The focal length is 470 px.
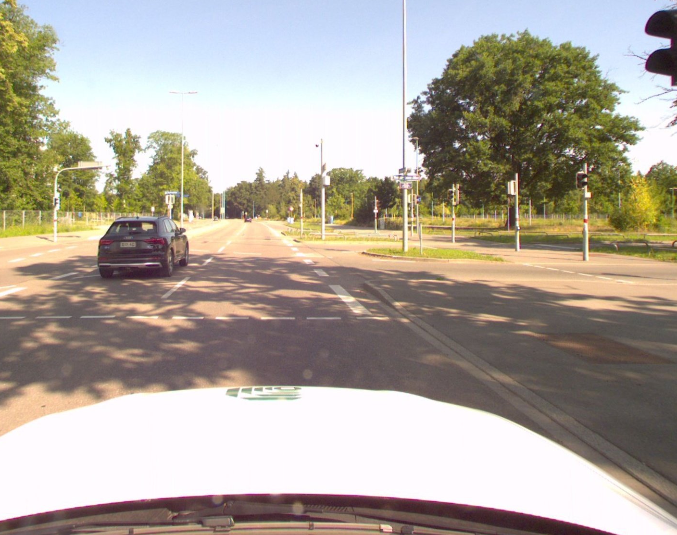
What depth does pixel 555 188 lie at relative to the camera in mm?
45227

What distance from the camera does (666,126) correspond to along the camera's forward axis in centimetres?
2335

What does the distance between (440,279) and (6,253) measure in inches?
802

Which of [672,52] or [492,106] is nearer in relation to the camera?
[672,52]

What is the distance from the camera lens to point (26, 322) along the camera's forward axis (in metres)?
6.14

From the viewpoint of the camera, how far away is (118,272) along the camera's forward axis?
1030cm

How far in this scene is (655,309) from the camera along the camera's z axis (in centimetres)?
820

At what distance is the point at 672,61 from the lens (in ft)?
11.8

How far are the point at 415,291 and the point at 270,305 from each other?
2.89 m

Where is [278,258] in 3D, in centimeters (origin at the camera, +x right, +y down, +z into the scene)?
(-229, -34, 1677)

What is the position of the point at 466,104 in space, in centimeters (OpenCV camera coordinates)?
(1223, -1601, 4741)

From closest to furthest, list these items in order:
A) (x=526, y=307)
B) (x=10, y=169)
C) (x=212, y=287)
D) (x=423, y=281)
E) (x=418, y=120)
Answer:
(x=526, y=307)
(x=212, y=287)
(x=423, y=281)
(x=10, y=169)
(x=418, y=120)

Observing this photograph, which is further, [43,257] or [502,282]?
[43,257]

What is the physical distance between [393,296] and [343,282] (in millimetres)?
2252

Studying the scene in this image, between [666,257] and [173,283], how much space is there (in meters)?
17.9

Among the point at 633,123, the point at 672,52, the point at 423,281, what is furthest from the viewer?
the point at 633,123

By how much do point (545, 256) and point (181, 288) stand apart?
14.7 m

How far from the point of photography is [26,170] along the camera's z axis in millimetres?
41976

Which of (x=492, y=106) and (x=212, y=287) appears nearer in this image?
(x=212, y=287)

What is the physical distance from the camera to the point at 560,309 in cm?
799

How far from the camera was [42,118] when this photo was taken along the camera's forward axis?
44093 millimetres

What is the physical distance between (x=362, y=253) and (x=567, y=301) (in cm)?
1112

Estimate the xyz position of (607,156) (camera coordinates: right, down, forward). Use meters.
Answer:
(21.73, -9.34, 42.50)
